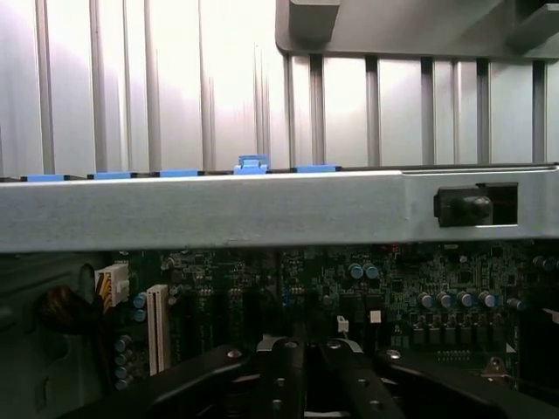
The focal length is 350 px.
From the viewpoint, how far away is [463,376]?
0.088 meters

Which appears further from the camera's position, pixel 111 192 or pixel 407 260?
pixel 407 260

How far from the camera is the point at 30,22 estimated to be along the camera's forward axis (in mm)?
244

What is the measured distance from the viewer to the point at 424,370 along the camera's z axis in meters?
0.091

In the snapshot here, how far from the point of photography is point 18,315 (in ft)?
0.532

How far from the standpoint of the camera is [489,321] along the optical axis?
229 millimetres

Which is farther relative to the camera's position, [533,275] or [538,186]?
[533,275]

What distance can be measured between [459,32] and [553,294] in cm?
19.0

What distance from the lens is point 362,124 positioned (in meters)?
0.246

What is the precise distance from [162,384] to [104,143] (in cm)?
21.0

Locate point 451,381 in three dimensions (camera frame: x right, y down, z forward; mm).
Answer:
(43, 42, 85)

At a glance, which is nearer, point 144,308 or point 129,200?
point 129,200

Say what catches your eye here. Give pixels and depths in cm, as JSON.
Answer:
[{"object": "motherboard", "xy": [410, 289], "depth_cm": 22.9}]

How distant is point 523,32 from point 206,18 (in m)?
0.217

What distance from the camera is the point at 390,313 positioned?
0.222 meters

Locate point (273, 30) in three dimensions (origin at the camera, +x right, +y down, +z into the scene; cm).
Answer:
(-0.3, -13.2, 24.5)

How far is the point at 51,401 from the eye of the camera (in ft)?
0.600

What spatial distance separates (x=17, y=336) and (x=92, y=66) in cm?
18.5
